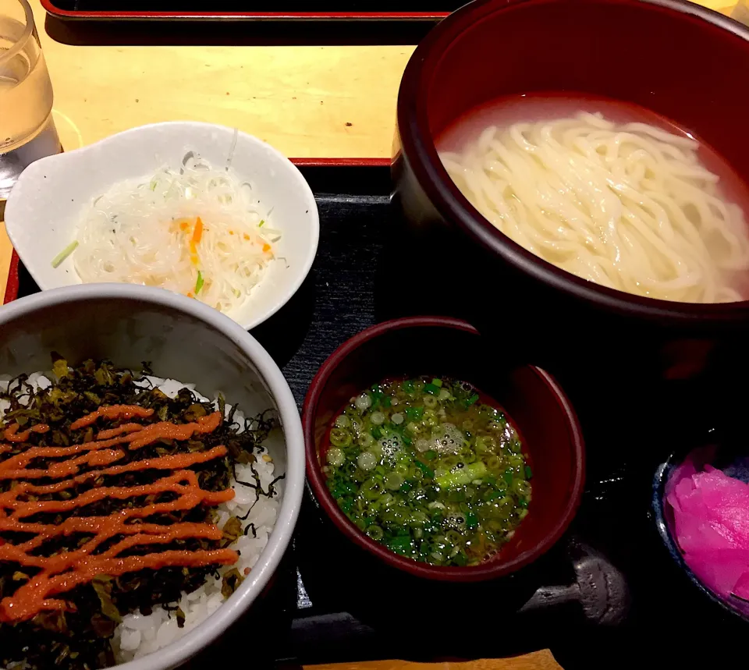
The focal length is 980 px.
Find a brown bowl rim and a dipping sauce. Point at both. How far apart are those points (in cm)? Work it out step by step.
Brown bowl rim: pixel (386, 552), depth ≈ 33.0 cm
Dipping sauce: pixel (428, 470), depth ≈ 38.0 cm
Gap across the image ≈ 2.7 cm
Depth gap = 38.0 − 33.0 = 5.0 cm
Straight-line distance = √(gap across the image² + depth gap²) = √(2.7² + 5.0²) = 5.7 cm
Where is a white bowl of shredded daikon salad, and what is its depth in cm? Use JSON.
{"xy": [171, 218], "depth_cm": 43.9}
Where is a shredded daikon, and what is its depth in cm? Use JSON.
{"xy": [179, 234], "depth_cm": 43.6}
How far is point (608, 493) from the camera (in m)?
0.383
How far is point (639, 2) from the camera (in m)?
0.384
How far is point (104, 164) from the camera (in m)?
0.435
